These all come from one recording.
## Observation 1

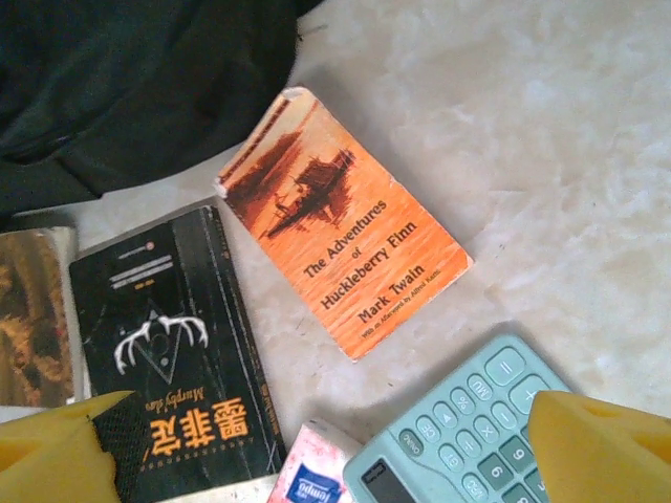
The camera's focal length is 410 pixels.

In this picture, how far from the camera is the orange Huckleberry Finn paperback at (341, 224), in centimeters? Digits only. 28.2
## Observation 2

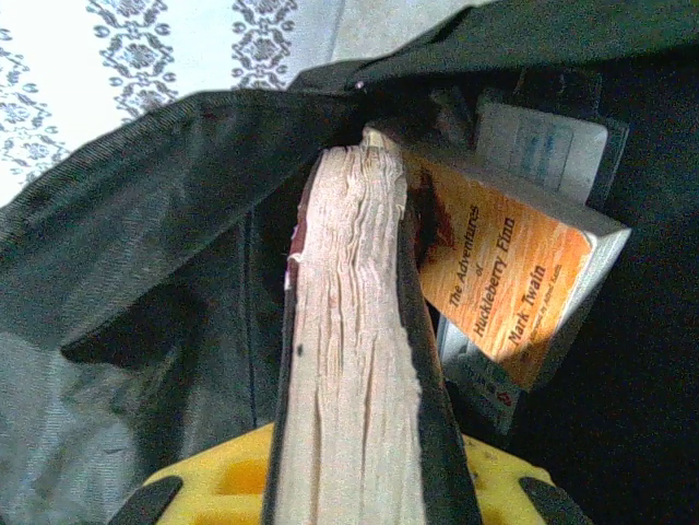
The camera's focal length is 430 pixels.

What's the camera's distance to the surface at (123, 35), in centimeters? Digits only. 41.8
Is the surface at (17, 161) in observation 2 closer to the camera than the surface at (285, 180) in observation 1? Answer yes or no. no
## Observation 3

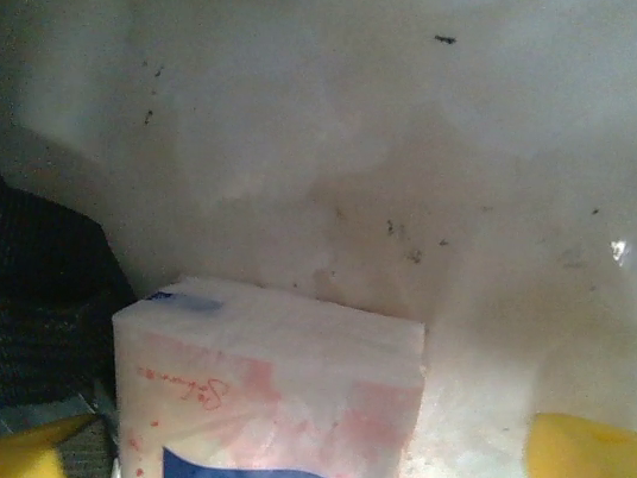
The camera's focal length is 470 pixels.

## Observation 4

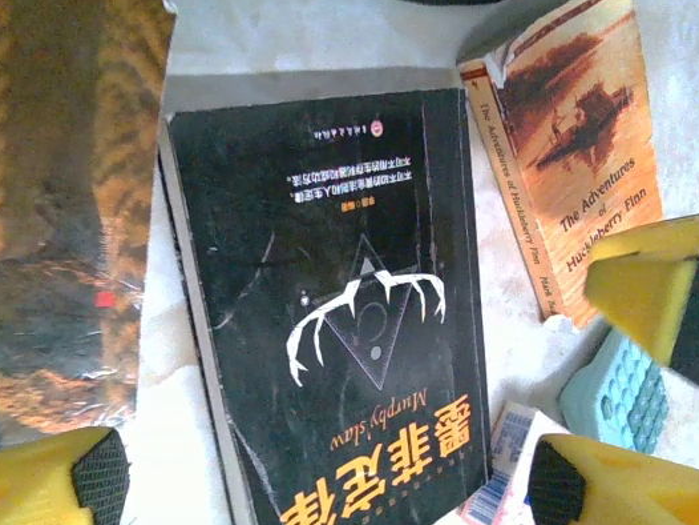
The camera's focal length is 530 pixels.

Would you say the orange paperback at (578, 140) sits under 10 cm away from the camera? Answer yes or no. no
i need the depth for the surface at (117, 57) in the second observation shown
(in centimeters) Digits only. 43.6
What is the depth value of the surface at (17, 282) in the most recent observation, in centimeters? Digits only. 14.4
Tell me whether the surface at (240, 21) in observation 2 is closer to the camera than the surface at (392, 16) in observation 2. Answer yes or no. no
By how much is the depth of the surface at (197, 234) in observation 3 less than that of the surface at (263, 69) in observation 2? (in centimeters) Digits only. 41.9
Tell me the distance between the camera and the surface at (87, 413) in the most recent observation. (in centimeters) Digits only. 16.3
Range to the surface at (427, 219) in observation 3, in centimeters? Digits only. 8.9
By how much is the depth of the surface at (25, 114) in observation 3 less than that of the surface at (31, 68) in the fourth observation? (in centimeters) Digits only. 3.7
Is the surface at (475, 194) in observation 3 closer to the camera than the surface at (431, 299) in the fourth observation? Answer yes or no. yes
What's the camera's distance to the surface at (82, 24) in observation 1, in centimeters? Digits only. 25.8
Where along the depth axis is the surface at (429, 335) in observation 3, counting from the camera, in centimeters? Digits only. 9.5
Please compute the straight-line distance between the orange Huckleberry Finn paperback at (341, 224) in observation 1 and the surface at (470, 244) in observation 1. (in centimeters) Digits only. 8.9
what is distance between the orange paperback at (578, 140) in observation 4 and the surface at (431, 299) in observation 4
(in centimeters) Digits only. 13.2
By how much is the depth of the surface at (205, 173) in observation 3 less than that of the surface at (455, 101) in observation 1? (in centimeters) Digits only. 19.5
